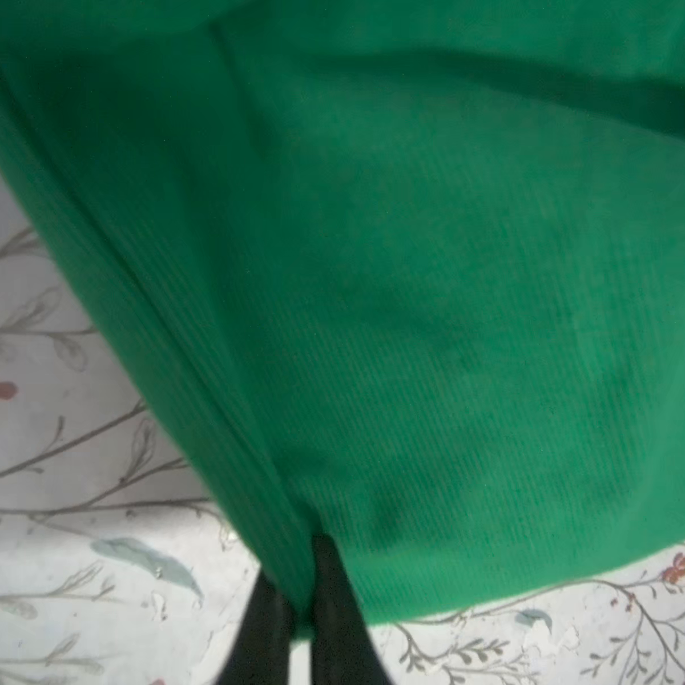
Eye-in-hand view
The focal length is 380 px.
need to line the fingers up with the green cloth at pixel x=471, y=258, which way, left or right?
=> To reach the green cloth at pixel x=471, y=258, the hand has to go right.
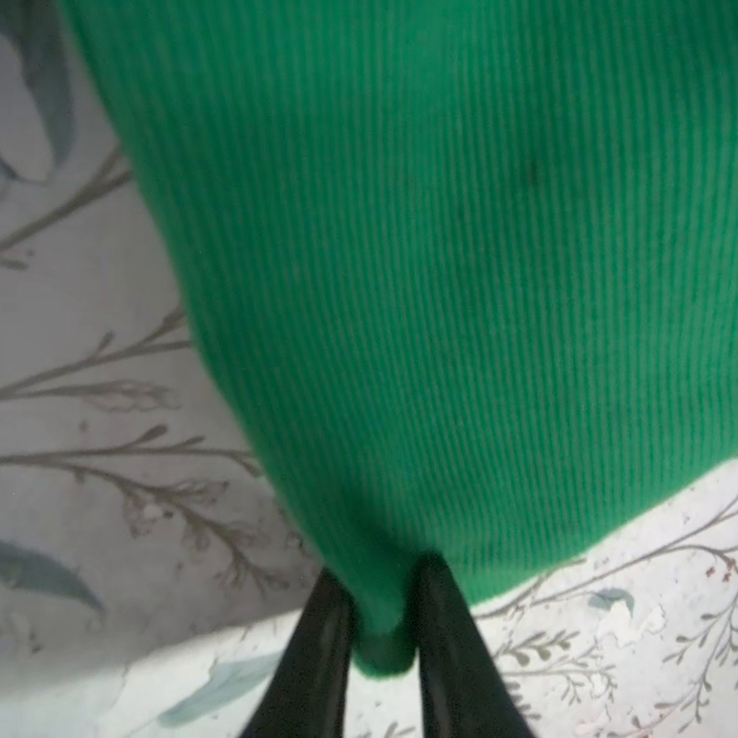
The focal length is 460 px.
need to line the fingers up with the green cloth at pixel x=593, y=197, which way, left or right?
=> To reach the green cloth at pixel x=593, y=197, the hand has to go right.
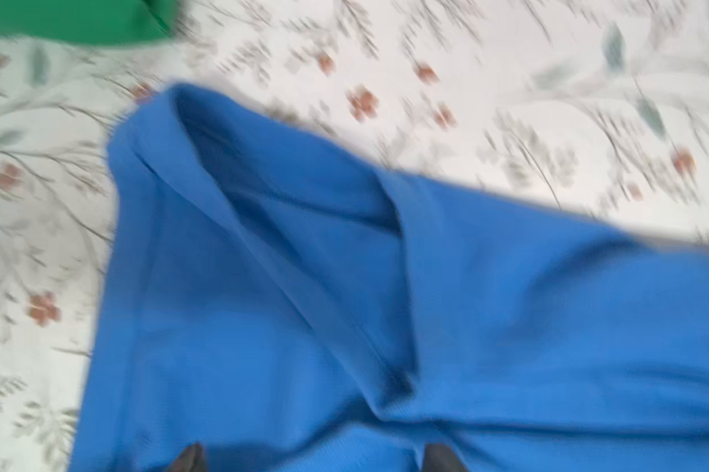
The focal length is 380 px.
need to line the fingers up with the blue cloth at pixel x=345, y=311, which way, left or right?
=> To reach the blue cloth at pixel x=345, y=311, the hand has to go right.
